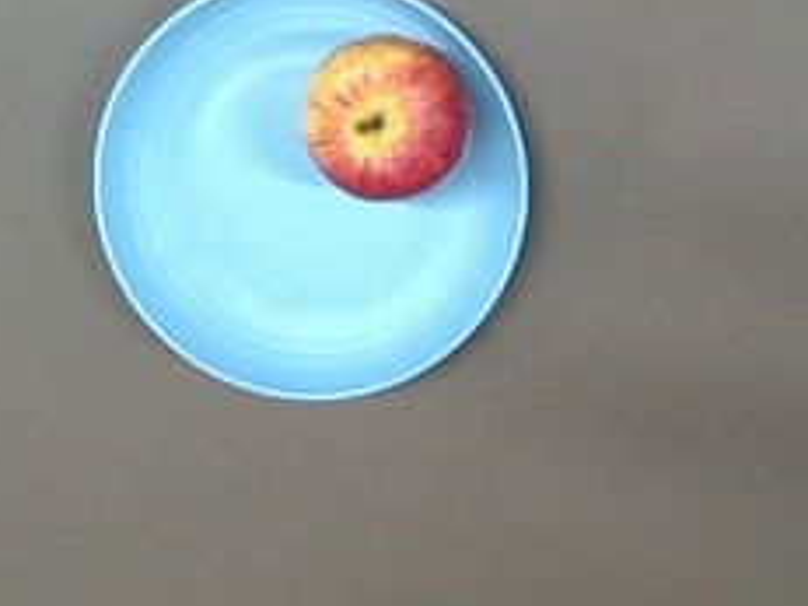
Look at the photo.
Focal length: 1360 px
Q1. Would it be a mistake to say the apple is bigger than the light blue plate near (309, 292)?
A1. yes

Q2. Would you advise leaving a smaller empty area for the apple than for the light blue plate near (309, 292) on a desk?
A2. yes

